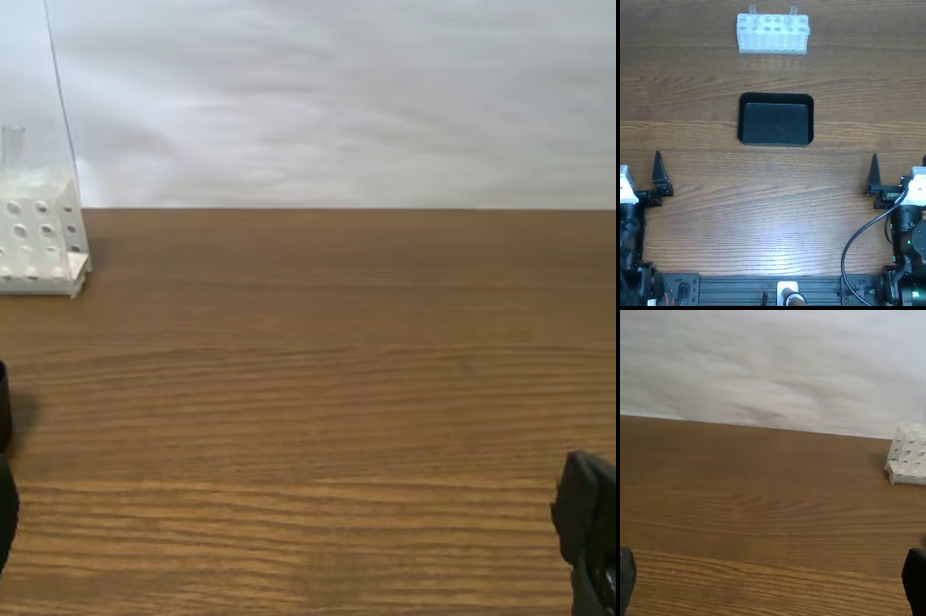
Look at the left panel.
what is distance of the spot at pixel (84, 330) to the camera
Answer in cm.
about 42cm
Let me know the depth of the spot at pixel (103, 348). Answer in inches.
about 16in
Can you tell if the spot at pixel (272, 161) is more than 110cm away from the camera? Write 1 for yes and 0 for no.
0
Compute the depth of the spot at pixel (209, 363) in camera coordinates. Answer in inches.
about 16in
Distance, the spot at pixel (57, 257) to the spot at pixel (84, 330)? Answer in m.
about 0.07m
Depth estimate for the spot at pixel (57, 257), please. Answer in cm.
about 44cm
